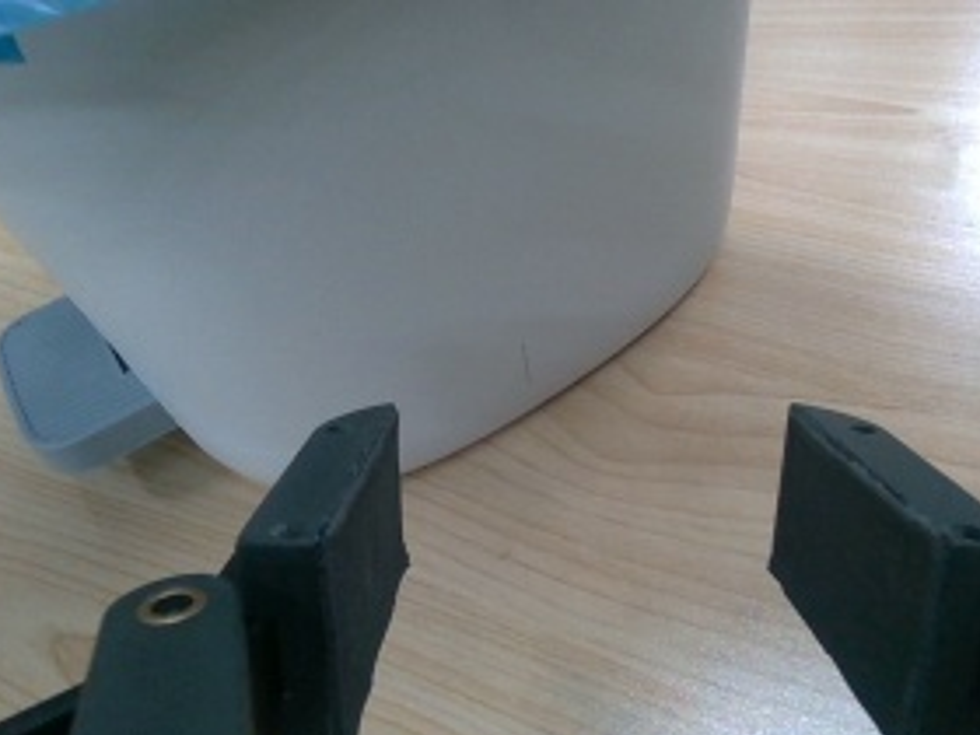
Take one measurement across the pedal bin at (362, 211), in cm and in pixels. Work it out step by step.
Actual size ≈ 16.9 cm
Edge pixels: (19, 241), (719, 241)
Size in the image = 719 - 19 = 700 px
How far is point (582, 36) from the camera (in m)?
0.14
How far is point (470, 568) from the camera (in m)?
0.17
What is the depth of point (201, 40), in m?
0.11
